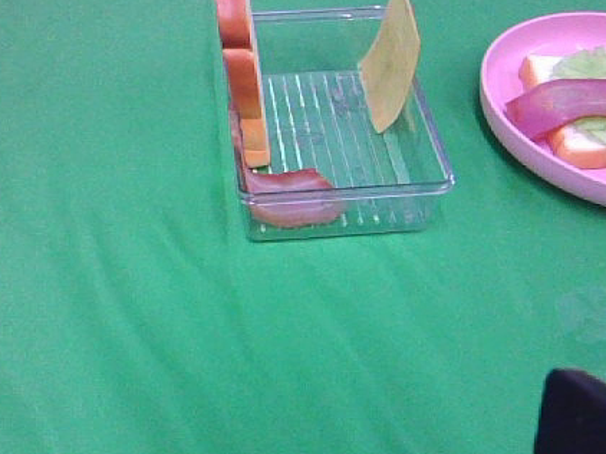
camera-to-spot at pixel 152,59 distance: 0.576 m
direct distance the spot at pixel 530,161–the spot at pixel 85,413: 0.331 m
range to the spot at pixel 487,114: 0.525 m
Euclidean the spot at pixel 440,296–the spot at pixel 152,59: 0.305 m
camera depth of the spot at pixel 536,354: 0.420 m
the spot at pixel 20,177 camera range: 0.481 m
